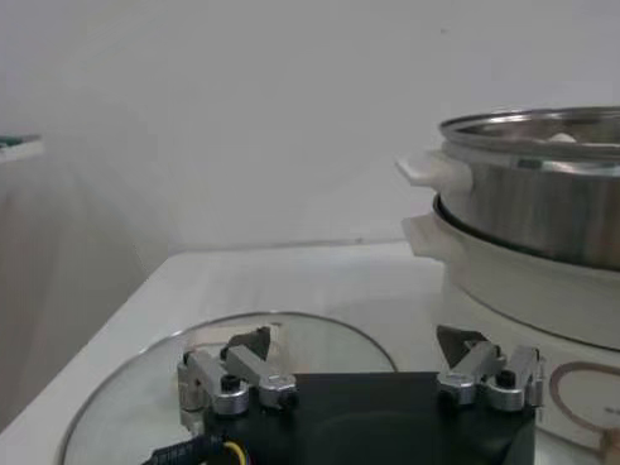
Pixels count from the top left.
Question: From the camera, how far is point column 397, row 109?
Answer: Roughly 63.6 centimeters.

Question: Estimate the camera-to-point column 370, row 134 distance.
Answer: Roughly 65.1 centimeters.

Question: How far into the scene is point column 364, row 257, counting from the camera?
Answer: Roughly 65.9 centimeters.

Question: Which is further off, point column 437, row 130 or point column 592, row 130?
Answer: Point column 437, row 130.

